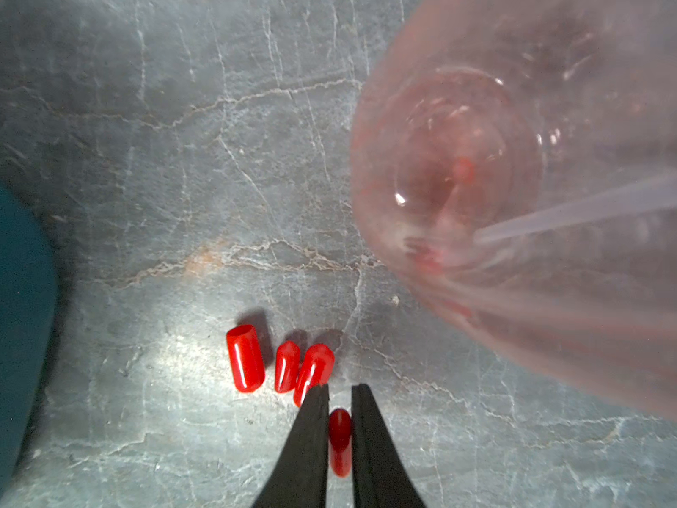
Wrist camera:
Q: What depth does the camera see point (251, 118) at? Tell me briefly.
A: From the lens, point (251, 118) is about 105 millimetres away.
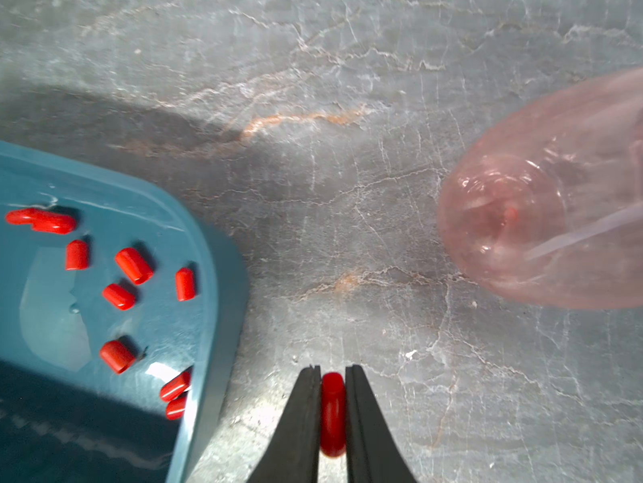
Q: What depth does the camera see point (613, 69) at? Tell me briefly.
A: From the lens, point (613, 69) is about 159 millimetres away.
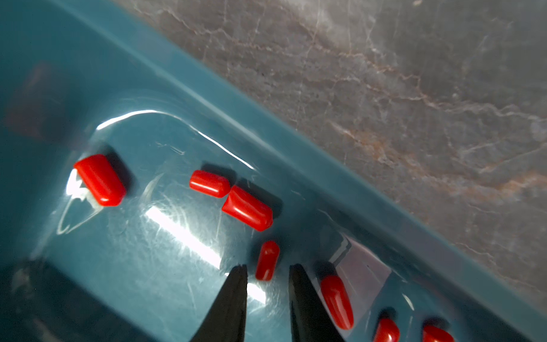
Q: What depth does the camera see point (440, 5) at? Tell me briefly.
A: From the lens, point (440, 5) is about 95 millimetres away.
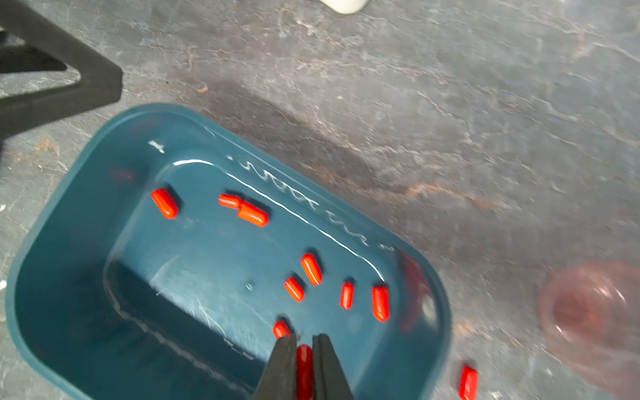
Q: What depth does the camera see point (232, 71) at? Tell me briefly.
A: From the lens, point (232, 71) is about 231 millimetres away.
